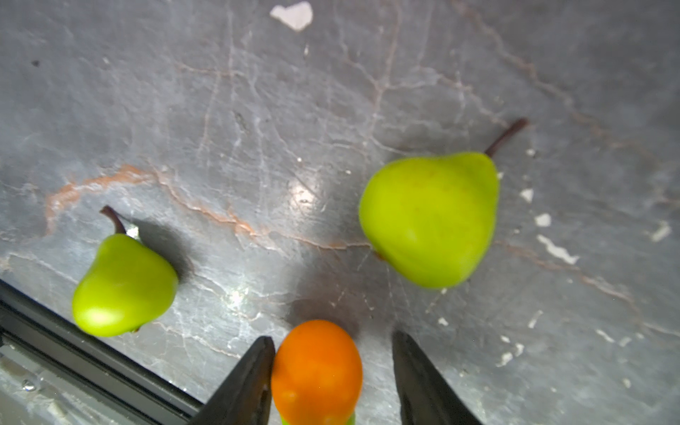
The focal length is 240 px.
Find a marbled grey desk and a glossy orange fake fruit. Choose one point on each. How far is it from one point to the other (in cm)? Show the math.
Marbled grey desk: pixel (257, 110), depth ~ 7.5 cm
Glossy orange fake fruit: pixel (316, 371), depth ~ 7.8 cm
Offset across the image ~ 8.1 cm
Depth offset = 7.8 - 7.5 = 0.3 cm
Straight-line distance = sqrt(offset across the image**2 + depth offset**2) = sqrt(8.1**2 + 0.3**2) = 8.1 cm
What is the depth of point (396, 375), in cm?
9.3
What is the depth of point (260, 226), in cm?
9.0
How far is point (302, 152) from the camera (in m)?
0.077
